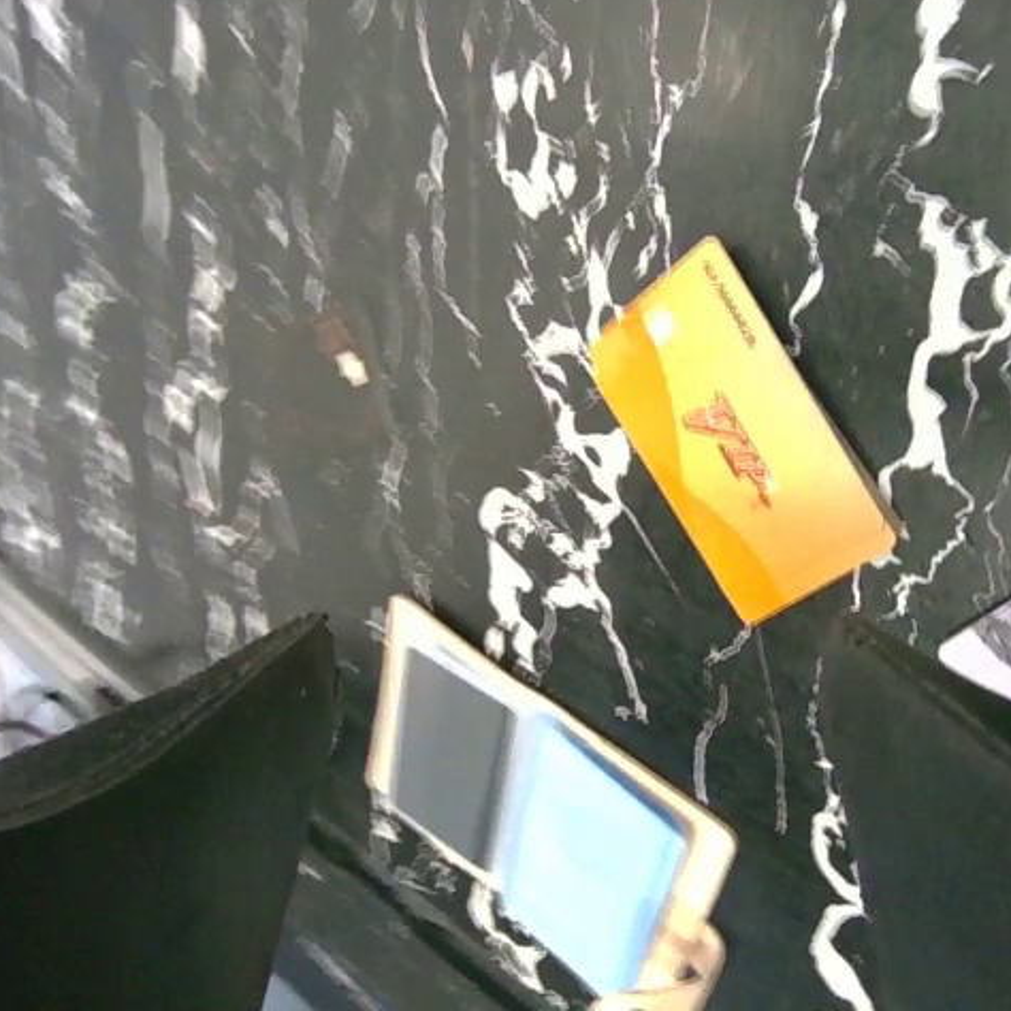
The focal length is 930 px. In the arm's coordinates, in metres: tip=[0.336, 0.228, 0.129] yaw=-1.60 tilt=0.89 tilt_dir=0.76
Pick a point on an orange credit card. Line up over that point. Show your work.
Orange credit card: at (764, 483)
Spot straight below the gripper: (865, 489)
Error right in the picture ~ -0.028 m
Error up in the picture ~ -0.003 m
Picture right, in the arm's axes = (cos(yaw), sin(yaw)) = (cos(-1.60), sin(-1.60)) = (-0.029, -1.000)
Picture up, in the arm's axes = (-sin(yaw), cos(yaw)) = (1.000, -0.029)
Move = error right * picture right + error up * picture up = -0.028 * (-0.029, -1.000) + (-0.003) * (1.000, -0.029) = (-0.002, 0.028) m
New position = tip + move = (0.336, 0.228) + (-0.002, 0.028) = (0.334, 0.256) m
Distance to move = sqrt((-0.002)**2 + 0.028**2) = 0.028 m
Lined up already (within 0.02 m)? 0.028 >= 0.02, so no
